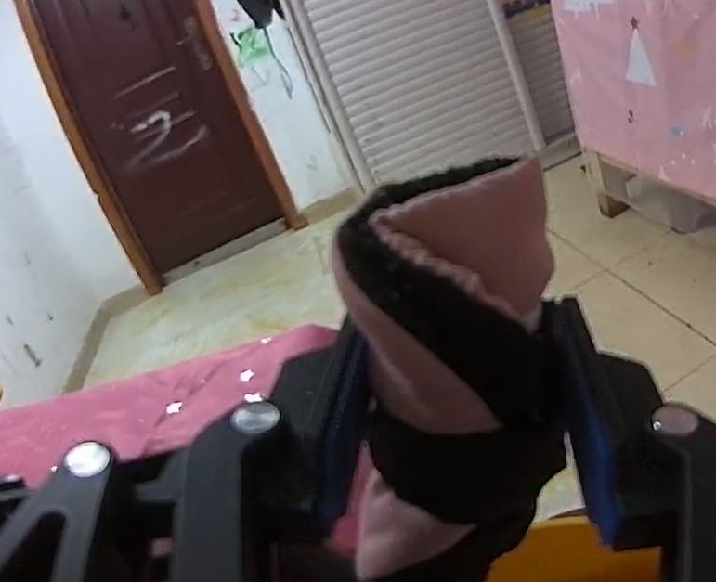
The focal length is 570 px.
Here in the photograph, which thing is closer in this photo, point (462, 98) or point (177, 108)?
point (462, 98)

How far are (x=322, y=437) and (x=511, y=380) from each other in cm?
3.3

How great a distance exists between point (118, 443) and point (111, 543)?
36.1 centimetres

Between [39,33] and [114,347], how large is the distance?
150.1 centimetres

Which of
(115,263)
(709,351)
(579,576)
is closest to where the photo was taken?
(579,576)

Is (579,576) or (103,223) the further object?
(103,223)

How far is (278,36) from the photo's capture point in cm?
240.5

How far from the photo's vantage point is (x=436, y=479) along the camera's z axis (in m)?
0.101

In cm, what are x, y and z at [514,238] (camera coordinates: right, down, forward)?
(2.9, -1.0, 10.2)

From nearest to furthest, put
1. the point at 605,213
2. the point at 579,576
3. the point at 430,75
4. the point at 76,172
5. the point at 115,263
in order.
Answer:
the point at 579,576, the point at 605,213, the point at 430,75, the point at 76,172, the point at 115,263

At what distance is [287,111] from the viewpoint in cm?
258.2

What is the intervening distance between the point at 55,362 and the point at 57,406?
2.002 meters

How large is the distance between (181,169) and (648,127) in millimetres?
2142

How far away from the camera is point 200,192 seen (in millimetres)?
2736

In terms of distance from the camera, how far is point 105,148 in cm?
256.6

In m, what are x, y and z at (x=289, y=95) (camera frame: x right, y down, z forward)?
(-0.338, -0.893, 2.546)

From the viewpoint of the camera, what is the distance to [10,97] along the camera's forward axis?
2308mm

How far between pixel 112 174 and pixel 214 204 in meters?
0.545

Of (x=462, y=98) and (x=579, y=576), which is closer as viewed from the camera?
(x=579, y=576)

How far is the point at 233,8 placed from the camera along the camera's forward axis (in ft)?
7.655

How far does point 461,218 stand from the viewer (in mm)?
101

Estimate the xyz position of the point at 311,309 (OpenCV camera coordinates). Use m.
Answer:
(-0.170, 0.070, 2.093)

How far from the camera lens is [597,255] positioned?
1616 mm
